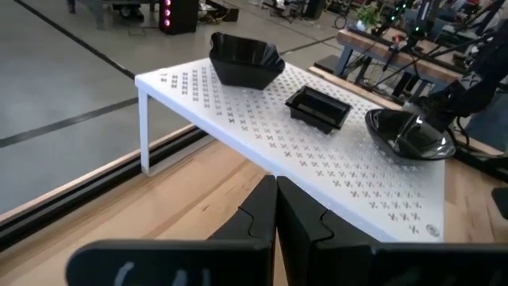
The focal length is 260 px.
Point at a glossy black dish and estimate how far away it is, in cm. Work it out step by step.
Position in the image: (405, 136)
Opposite edges: (366, 123), (455, 149)
Size in the image = √((455 − 366)² + (149 − 123)²) = 93 px
Actual size ≈ 8.9 cm
Distance = focal length × actual size ÷ size in the image = 260 × 8.9 ÷ 93 = 24.9 cm
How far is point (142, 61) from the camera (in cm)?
244.7
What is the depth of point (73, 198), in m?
0.296
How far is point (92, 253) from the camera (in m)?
0.034
